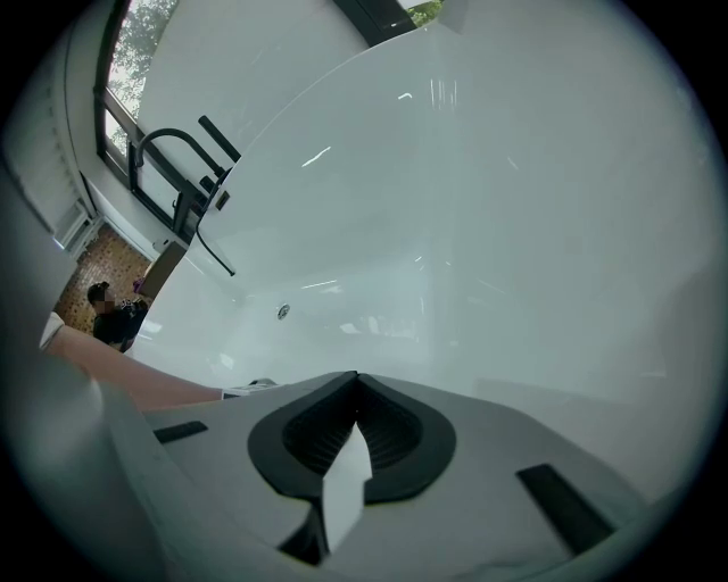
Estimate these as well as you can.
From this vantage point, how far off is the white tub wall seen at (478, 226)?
0.282 metres
